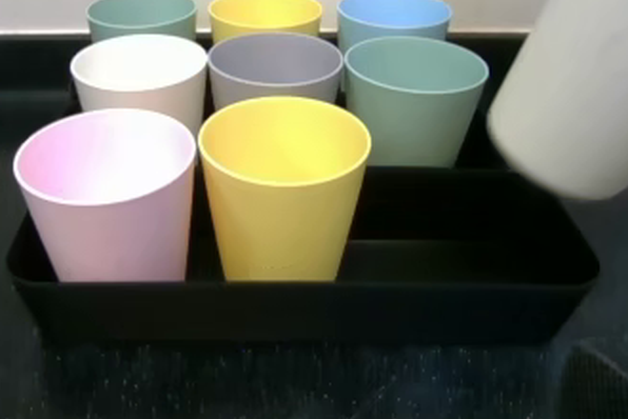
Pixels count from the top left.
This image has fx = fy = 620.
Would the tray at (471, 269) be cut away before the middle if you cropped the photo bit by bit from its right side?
yes

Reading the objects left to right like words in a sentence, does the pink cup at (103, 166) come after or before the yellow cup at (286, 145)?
before

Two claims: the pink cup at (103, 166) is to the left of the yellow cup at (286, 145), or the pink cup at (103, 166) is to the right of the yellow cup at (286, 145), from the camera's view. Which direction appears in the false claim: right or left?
right

